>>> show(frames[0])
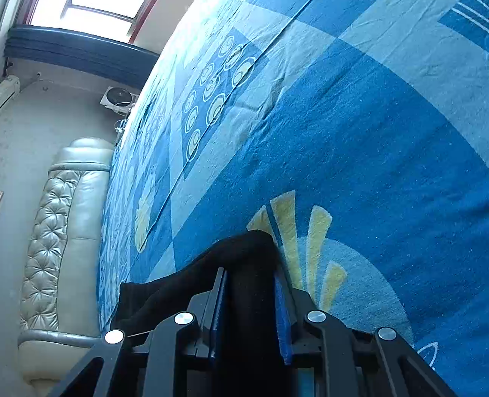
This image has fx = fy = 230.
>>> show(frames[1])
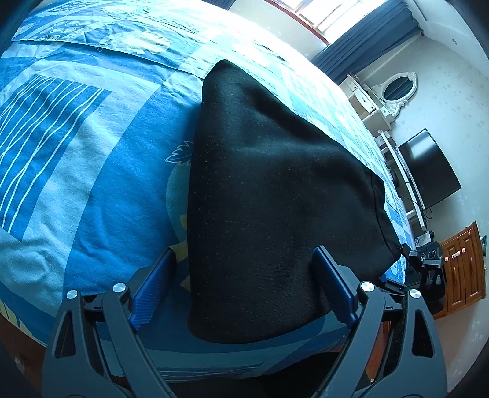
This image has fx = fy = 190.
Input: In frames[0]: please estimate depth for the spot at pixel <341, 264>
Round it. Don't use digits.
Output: Eight centimetres
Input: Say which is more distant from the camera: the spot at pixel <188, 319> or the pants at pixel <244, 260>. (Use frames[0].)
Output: The pants at pixel <244, 260>
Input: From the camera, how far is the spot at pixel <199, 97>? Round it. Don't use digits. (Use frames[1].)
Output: Twenty centimetres
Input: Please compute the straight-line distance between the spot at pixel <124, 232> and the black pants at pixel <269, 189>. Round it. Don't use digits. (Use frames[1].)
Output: Ten centimetres
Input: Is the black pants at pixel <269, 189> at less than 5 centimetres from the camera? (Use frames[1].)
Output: No
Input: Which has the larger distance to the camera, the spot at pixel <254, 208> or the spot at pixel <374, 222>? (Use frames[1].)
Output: The spot at pixel <374, 222>
